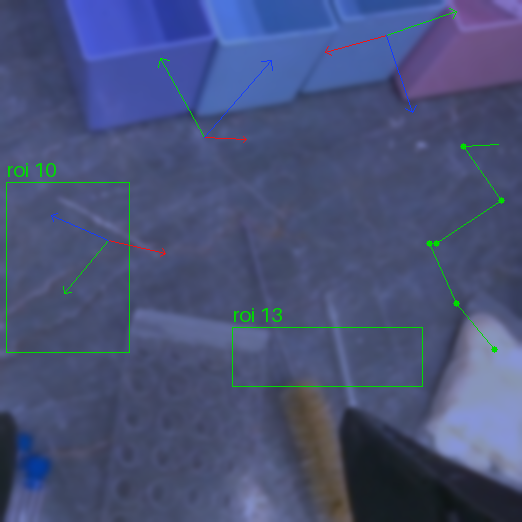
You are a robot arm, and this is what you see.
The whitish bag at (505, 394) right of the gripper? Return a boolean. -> True
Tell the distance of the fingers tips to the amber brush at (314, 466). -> Estimated at 21.3 cm.
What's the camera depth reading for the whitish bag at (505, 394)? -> Maybe 36.4 cm.
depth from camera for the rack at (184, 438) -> Around 34.3 cm.
